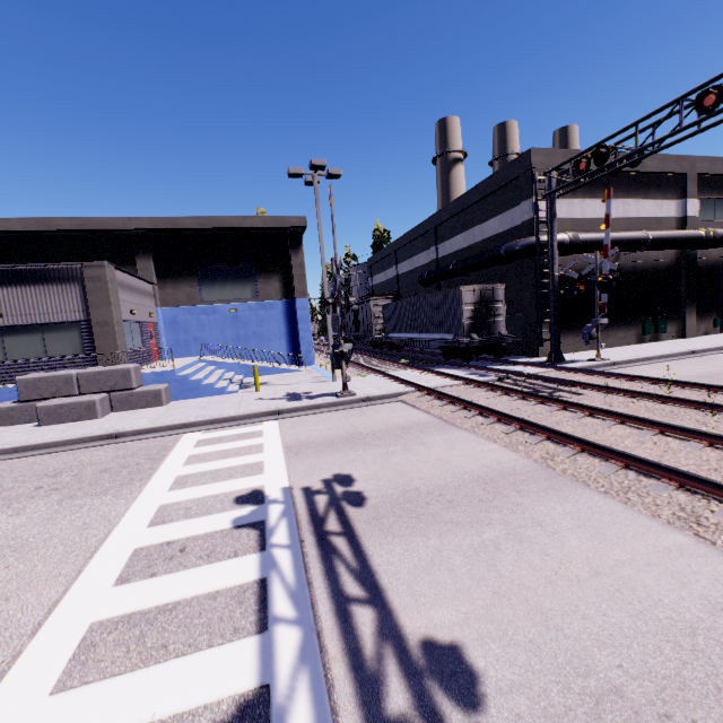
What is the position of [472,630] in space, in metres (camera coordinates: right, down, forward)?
(1.06, 2.57, 3.44)

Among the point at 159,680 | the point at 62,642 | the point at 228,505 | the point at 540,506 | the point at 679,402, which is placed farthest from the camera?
the point at 679,402

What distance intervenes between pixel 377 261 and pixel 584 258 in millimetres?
28767

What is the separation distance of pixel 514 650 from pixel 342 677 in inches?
60.3

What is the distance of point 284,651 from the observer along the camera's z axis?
3.40 meters

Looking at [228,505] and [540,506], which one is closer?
[540,506]

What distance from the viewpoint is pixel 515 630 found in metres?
3.40

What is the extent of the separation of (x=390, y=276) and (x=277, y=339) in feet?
60.8

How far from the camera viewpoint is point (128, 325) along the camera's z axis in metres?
19.1

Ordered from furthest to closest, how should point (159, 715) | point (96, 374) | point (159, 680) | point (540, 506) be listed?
point (96, 374) > point (540, 506) > point (159, 680) > point (159, 715)

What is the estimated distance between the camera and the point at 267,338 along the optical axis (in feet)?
87.4

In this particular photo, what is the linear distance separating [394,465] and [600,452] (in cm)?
383

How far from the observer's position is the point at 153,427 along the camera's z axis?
11594 millimetres

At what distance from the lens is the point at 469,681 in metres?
2.97

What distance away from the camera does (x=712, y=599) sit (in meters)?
3.56

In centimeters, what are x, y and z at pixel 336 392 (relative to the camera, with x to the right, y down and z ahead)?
(-99, 121, 1409)

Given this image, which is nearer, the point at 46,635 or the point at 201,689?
the point at 201,689

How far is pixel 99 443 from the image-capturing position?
35.9 feet

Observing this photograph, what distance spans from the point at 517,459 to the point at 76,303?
18939mm

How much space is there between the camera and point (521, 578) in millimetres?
4051

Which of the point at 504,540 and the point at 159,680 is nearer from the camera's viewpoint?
the point at 159,680

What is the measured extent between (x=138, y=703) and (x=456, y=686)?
8.72 ft

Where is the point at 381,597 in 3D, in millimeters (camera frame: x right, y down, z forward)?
(217, 2585, 3967)
